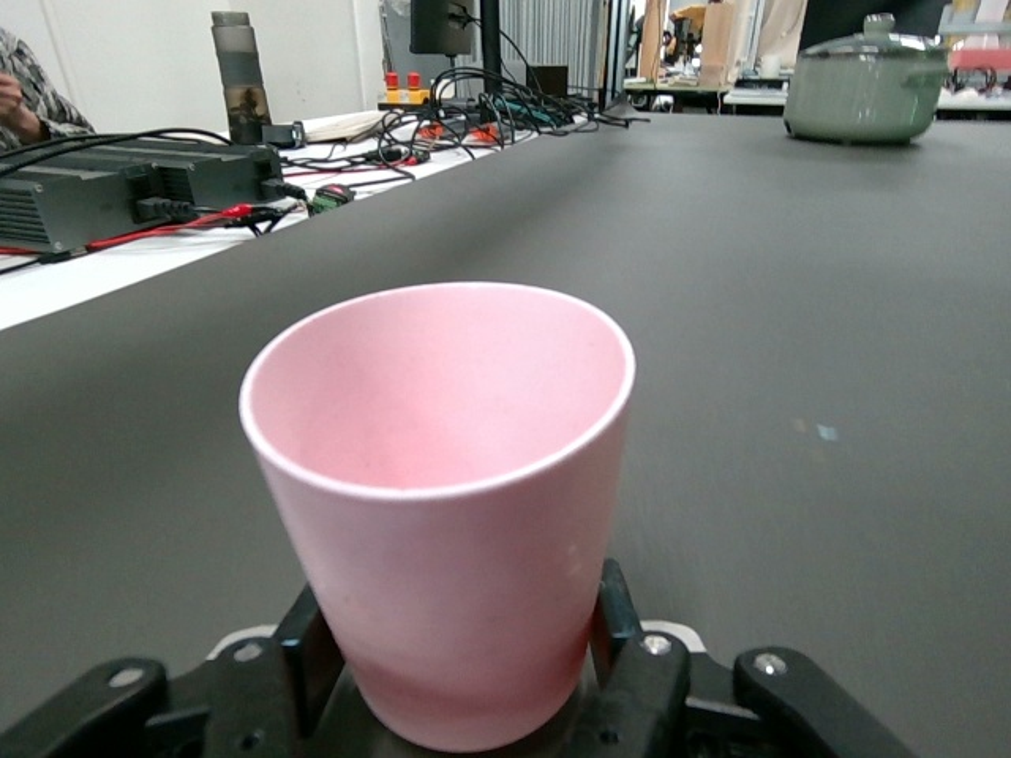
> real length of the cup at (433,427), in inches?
3.8 inches.
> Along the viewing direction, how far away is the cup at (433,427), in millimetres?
152 millimetres.
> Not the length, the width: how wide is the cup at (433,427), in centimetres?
5.8 centimetres.
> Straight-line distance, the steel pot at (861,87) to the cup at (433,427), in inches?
45.3 inches.
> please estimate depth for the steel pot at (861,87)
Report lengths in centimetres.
99.9 centimetres.
